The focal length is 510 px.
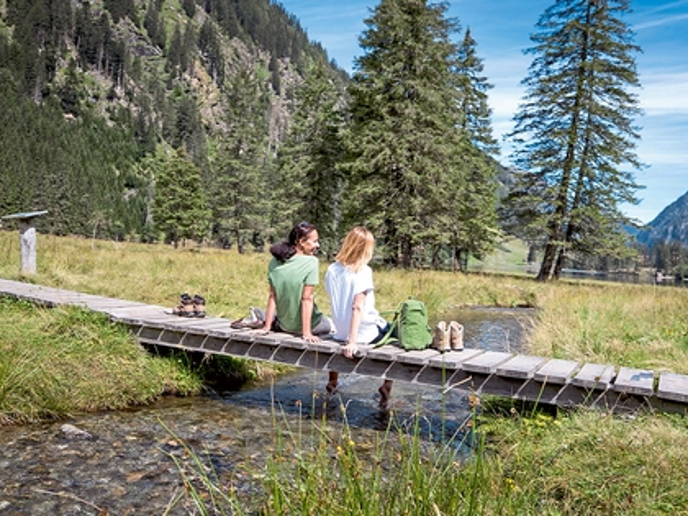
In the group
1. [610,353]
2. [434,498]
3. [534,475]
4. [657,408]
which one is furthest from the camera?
[610,353]

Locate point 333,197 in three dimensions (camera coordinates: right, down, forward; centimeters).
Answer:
(-60, -366, 3100)

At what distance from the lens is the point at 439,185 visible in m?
22.9

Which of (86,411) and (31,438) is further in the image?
(86,411)

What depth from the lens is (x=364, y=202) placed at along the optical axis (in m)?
23.4

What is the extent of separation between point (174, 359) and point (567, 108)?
861 inches

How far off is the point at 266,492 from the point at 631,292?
640 inches

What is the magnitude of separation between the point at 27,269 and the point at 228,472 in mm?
9567

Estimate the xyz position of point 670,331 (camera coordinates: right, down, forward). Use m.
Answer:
(5.78, 1.30, 8.88)

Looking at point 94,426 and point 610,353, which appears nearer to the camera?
point 94,426

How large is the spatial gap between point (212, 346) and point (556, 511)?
456 centimetres

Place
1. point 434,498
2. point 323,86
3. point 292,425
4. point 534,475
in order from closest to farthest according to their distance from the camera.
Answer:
point 434,498, point 534,475, point 292,425, point 323,86

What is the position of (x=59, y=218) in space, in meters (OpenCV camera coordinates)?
(-41.18, -5.73, 76.09)

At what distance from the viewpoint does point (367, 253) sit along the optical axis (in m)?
5.63

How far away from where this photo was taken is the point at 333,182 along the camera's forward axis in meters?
29.9

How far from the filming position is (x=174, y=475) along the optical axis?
4.07m

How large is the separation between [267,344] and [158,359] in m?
1.64

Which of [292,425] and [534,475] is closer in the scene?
[534,475]

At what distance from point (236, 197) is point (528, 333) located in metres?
37.1

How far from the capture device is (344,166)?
2271cm

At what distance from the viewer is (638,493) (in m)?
3.11

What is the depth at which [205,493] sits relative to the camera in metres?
3.84

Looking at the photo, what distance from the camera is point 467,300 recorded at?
17246 mm
